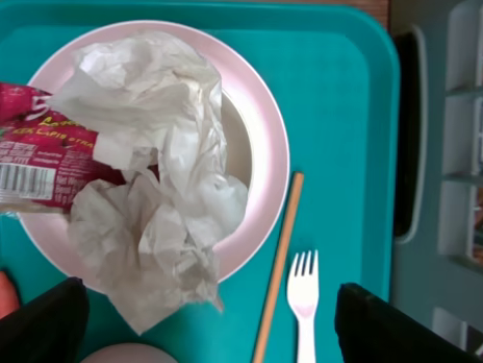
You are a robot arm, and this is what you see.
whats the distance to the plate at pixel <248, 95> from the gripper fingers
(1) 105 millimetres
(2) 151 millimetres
(2)
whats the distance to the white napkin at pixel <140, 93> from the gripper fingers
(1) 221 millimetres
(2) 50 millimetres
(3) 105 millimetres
(3)
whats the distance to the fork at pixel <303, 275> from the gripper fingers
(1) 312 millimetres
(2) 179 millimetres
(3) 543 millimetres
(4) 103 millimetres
(2)
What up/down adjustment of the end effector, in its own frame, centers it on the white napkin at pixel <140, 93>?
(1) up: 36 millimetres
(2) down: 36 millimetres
(1)
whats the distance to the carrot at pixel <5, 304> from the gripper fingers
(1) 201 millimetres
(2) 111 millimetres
(1)
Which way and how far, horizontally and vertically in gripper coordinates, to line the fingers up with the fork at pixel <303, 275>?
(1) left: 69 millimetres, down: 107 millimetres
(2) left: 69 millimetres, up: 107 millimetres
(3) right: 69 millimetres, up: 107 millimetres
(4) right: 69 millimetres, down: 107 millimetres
(4)
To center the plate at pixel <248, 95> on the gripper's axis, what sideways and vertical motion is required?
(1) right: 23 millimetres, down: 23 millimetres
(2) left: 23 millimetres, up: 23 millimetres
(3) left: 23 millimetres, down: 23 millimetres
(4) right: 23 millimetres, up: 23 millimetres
(4)
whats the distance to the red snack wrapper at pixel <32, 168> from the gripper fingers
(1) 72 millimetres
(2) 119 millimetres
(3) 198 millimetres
(2)
